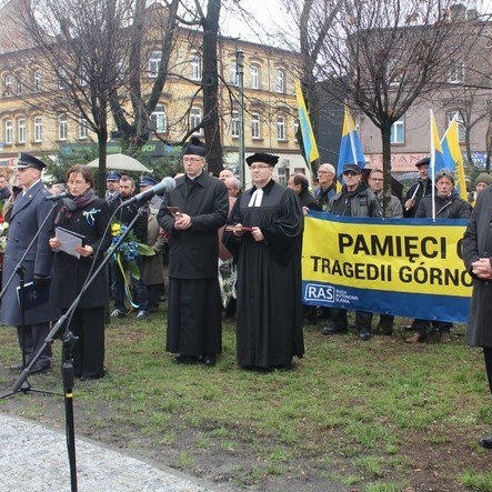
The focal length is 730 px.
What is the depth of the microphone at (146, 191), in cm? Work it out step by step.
Edge pixels: (120, 205), (175, 181)
Real size across the line of sight ≈ 30.4 cm
Apparent size = √((175 - 120)² + (205 - 181)²) = 60 px
Depth = focal length · real size / apparent size = 730 · 30.4 / 60 = 369.9 cm
